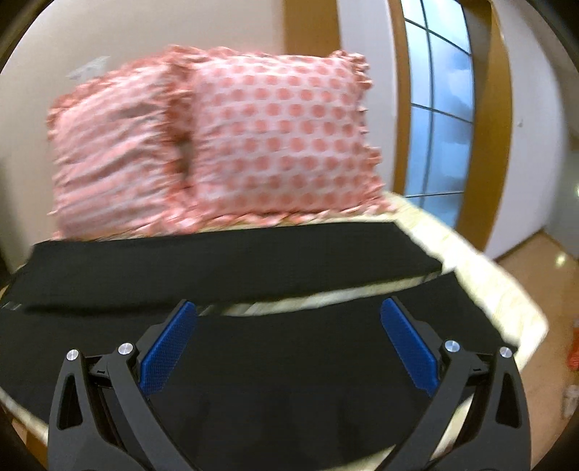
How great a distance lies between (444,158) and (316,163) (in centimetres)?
111.9

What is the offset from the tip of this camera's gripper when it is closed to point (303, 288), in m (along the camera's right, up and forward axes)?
(0.017, -0.025, 0.129)

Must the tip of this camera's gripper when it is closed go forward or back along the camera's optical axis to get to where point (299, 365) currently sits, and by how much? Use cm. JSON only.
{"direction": "forward", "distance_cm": 3.7}

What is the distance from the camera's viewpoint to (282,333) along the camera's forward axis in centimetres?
19.9

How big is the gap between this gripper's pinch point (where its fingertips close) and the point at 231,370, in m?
0.097

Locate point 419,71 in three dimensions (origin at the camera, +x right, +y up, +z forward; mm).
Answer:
(670, 833, 758)

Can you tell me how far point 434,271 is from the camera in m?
0.278

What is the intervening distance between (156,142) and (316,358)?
49.0 cm

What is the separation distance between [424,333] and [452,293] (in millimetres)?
217

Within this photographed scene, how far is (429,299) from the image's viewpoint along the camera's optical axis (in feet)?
0.730

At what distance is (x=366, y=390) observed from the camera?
0.453ft

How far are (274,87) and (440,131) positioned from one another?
109.1cm

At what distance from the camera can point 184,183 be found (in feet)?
1.554

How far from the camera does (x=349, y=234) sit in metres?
0.377

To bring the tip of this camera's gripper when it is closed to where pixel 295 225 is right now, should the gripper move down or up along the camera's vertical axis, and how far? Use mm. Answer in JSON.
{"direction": "up", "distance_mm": 56}

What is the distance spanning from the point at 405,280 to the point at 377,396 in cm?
17.4

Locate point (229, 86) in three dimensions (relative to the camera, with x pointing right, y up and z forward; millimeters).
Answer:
(-115, 295, 359)

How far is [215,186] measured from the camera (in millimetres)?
408

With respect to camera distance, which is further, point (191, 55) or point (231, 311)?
point (191, 55)

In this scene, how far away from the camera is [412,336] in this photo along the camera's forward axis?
0.258 ft

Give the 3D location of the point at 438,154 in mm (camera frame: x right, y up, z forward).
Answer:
(860, 461, 1005)

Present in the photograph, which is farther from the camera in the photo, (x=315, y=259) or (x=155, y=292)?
(x=315, y=259)

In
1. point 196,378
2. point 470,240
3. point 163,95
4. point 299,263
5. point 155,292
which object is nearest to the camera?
point 196,378

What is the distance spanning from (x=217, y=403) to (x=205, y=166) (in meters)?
0.399

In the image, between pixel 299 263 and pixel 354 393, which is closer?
pixel 354 393

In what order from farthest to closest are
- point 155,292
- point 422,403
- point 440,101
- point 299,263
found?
point 440,101, point 299,263, point 155,292, point 422,403

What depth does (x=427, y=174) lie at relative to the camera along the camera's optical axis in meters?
1.048
